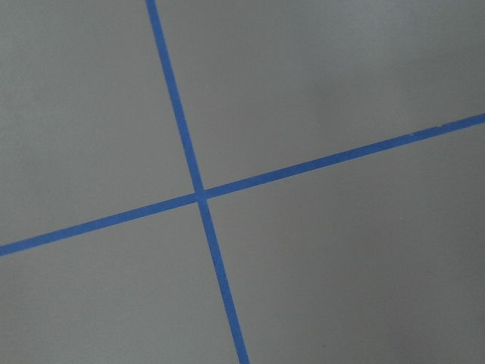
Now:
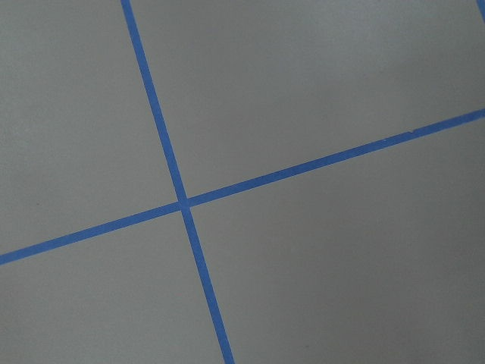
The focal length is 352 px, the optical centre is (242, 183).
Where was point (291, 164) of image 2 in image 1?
[313, 157]
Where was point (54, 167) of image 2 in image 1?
[66, 153]
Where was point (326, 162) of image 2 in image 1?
[349, 156]
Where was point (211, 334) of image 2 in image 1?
[226, 331]
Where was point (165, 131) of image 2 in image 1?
[183, 119]
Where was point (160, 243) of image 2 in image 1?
[175, 236]
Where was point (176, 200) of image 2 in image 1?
[192, 191]
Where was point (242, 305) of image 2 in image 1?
[259, 301]
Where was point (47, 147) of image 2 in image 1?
[59, 132]
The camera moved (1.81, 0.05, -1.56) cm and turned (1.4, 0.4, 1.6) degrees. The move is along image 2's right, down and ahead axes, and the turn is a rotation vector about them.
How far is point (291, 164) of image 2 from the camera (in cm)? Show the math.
In image 1: (313, 157)
Lens distortion: small
With the camera's turn undone = (313, 157) rotated by (-1.4, -0.4, -1.6) degrees = (310, 164)
Shift in x = 310 - 291 = 19 px
Pixels from centre = 310 - 242 = 68 px
Depth = (focal length * move right - pixels from centre * move ahead) / shift = (352 * 1.81 - 68 * (-1.56)) / 19 = (637.12 - (-106.08)) / 19 = 743.2 / 19 = 39.1 cm
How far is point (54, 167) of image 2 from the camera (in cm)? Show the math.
In image 1: (66, 153)
Lens distortion: small
With the camera's turn undone = (66, 153) rotated by (-1.4, -0.4, -1.6) degrees = (63, 167)
Shift in x = 63 - 54 = 9 px, too small to triangulate
Estimated depth ≈ 39.2 cm
